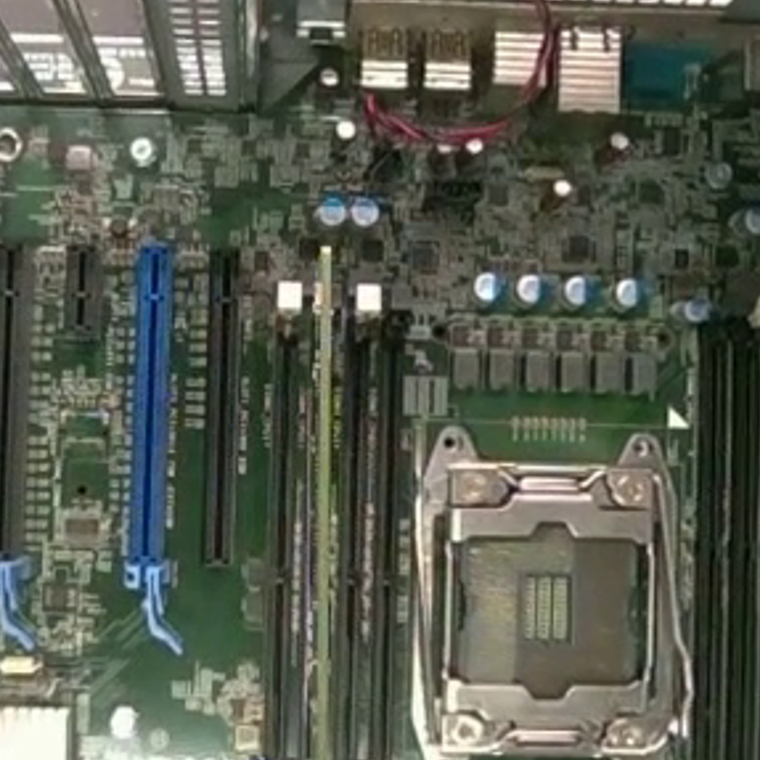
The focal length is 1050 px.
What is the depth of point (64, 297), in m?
0.303
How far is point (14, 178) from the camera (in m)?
0.305
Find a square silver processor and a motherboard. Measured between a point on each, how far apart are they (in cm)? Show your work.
Square silver processor: at (549, 650), depth ~ 30.0 cm
Motherboard: at (207, 446), depth ~ 30.2 cm
Offset in the image plane ~ 11.5 cm
Depth offset = 30.2 - 30.0 = 0.2 cm
Distance = sqrt(offset in the image plane**2 + depth offset**2) = sqrt(11.5**2 + 0.2**2) = 11.5 cm
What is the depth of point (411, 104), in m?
0.305
